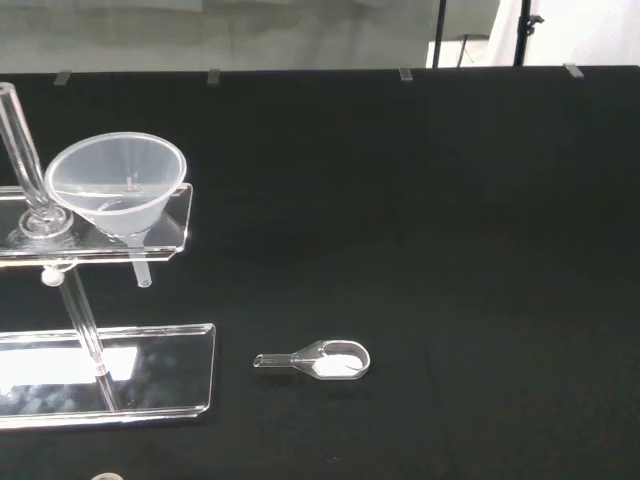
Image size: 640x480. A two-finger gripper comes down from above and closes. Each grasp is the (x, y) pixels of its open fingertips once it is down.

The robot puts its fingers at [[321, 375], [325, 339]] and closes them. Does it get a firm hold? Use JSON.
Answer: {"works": true}

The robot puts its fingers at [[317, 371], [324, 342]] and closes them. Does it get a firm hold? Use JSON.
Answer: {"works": true}

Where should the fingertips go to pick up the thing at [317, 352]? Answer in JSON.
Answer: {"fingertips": [[328, 382], [331, 331]]}

